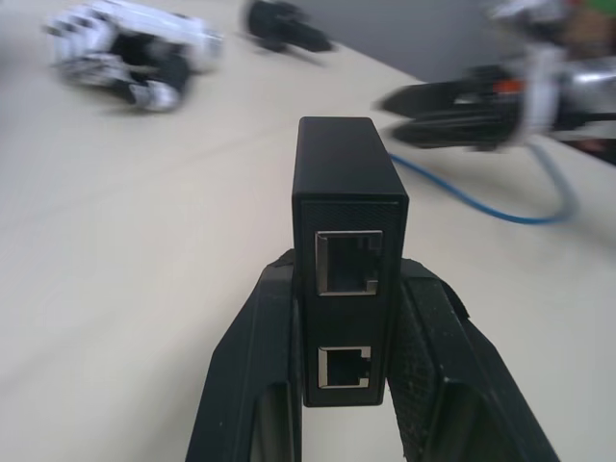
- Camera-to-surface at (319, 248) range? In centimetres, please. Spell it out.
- seven centimetres
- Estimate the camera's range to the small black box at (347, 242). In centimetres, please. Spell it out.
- seven centimetres
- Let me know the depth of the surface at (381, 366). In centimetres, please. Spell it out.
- eight centimetres
